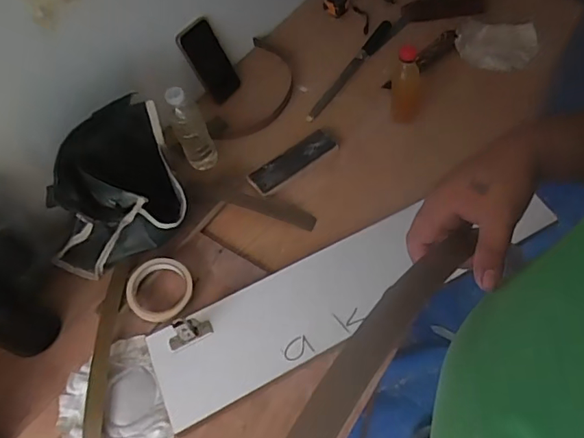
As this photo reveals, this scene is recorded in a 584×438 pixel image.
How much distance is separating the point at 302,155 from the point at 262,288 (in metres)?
0.274

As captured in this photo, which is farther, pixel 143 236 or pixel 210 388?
pixel 143 236

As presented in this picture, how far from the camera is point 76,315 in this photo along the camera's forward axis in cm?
85.9

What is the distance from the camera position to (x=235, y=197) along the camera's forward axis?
0.907 meters

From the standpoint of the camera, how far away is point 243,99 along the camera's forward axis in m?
1.077

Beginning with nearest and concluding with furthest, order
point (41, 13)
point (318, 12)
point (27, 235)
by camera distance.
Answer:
point (41, 13)
point (27, 235)
point (318, 12)

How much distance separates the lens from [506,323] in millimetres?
306

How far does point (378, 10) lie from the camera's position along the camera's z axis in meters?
1.098

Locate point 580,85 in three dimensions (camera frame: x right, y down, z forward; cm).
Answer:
(73.4, -33.9, 116.6)

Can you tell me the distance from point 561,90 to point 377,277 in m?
0.750

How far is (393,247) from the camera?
2.637 feet

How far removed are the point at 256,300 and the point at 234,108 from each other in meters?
0.451

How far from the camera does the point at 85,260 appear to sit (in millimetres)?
916

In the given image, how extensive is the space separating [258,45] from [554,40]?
0.675 meters

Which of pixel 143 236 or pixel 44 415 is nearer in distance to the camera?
pixel 44 415

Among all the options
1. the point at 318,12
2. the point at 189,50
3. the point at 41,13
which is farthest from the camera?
the point at 318,12

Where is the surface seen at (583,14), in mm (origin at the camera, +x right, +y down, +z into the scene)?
(691, -486, 1076)

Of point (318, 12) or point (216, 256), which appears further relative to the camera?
point (318, 12)

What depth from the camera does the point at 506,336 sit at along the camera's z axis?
29.7 cm

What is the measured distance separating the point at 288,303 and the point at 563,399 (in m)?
0.563

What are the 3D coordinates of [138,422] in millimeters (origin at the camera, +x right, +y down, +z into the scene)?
(-206, 278, 744)

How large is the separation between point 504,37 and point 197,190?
72.3cm

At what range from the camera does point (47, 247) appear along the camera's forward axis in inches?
35.24
